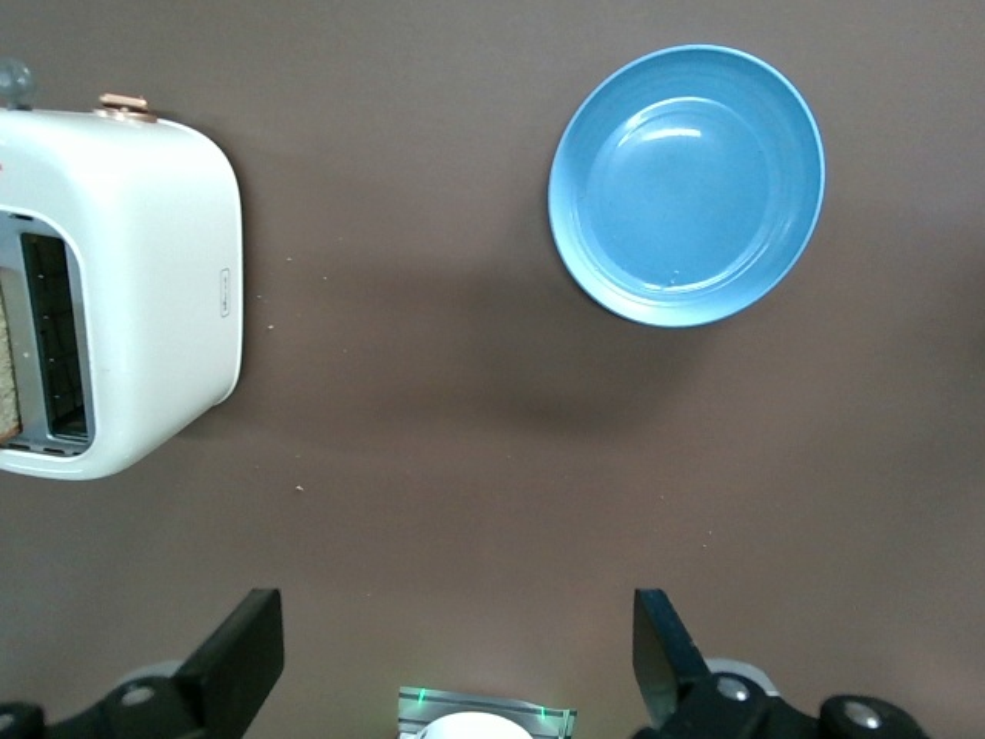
Question: Tell me which of the toaster near (120, 222) and the blue plate near (685, 193) sits nearer to the lens. Tell me briefly.
Answer: Going with the toaster.

Question: Could a parallel gripper set to 20 inches close around the blue plate near (685, 193)? Yes or no?
Answer: Yes.

Question: I'm wondering how far the blue plate near (685, 193) is from the toaster near (120, 222). No need to be exact. Tell me briefly.
Answer: Close to 15 inches.

